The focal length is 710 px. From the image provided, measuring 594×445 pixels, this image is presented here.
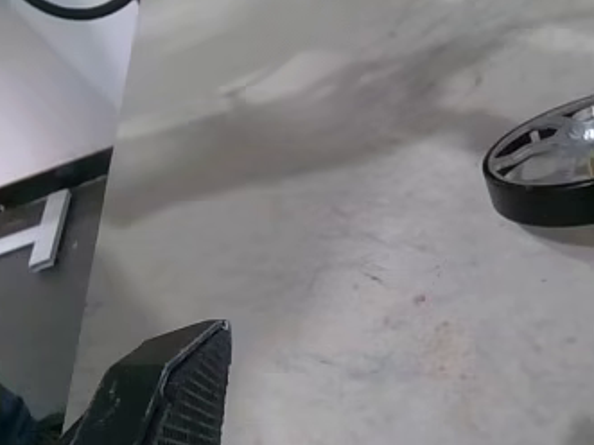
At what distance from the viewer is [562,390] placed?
197 millimetres

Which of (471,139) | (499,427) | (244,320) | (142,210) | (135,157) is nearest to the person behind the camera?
(499,427)

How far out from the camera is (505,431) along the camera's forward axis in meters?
0.194

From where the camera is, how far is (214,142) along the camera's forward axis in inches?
14.63

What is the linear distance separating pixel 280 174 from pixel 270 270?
2.44 inches

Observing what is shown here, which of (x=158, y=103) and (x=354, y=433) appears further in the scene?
(x=158, y=103)

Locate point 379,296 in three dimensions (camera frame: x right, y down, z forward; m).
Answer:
(0.030, 0.027, 0.253)

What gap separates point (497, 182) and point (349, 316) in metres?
0.070

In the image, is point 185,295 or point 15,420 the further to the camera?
point 15,420

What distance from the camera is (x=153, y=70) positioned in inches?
18.34

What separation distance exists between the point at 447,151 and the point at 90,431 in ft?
0.826

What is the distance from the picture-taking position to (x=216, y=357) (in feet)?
0.322

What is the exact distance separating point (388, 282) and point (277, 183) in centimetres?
9.0

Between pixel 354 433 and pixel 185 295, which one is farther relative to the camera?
pixel 185 295

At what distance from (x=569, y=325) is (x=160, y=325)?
15.3cm

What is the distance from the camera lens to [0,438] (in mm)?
1032

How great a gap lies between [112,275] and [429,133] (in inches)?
6.02

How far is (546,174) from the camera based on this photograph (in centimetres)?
23.5

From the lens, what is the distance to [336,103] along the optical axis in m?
0.362

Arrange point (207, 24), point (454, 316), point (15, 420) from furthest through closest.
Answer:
point (15, 420), point (207, 24), point (454, 316)

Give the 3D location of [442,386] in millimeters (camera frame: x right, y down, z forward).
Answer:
(45, 51, 214)

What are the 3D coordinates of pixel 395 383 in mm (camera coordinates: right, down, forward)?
(32, 51, 221)

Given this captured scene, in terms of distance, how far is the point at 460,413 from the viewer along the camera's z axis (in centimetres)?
20.4
